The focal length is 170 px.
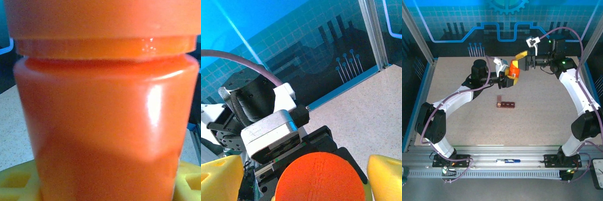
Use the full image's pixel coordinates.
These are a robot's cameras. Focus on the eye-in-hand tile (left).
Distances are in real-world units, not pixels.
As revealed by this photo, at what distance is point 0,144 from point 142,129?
0.49m

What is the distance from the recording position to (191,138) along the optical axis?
0.59m

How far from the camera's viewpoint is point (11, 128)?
50.0 centimetres

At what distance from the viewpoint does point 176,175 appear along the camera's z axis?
6.5cm

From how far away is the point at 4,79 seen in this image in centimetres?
63.1

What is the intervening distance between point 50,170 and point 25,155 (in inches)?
16.86

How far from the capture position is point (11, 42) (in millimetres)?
614

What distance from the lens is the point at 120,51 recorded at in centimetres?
4.2

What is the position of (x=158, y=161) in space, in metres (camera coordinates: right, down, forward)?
(0.017, 0.018, 0.051)

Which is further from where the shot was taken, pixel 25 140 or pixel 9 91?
pixel 9 91

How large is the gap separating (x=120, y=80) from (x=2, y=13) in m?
0.65

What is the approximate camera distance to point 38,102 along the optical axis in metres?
0.05

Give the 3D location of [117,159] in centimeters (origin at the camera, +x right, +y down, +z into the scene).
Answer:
(0.5, 1.6, 4.8)

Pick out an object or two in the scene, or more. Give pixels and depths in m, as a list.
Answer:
- bottle (105, 129): 0.045 m

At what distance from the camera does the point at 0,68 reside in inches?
23.66

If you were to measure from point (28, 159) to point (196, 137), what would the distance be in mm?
568

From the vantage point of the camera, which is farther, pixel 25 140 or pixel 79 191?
pixel 25 140
